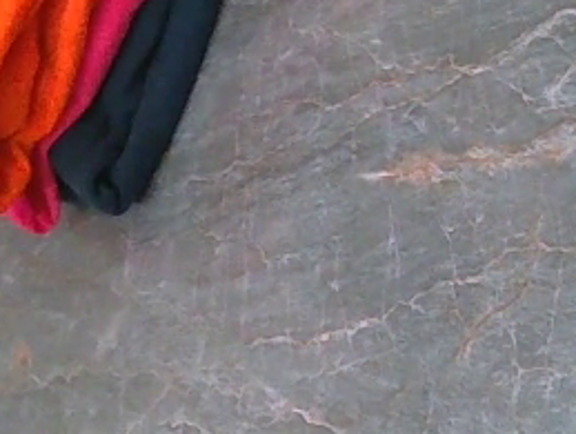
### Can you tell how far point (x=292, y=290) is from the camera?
11.5 inches

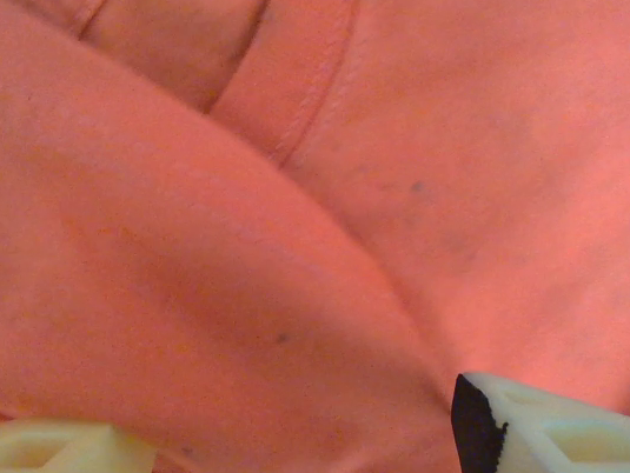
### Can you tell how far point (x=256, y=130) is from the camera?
4.1 inches

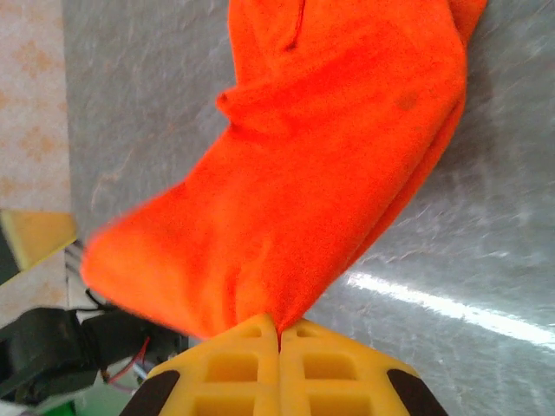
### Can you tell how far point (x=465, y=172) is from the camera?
6.9 inches

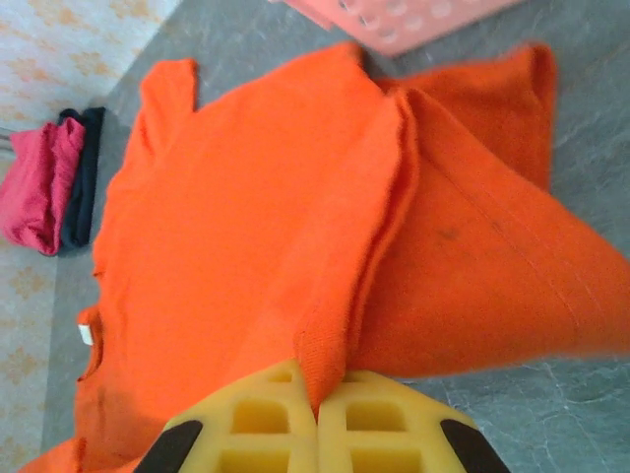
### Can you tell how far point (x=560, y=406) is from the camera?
5.7 inches

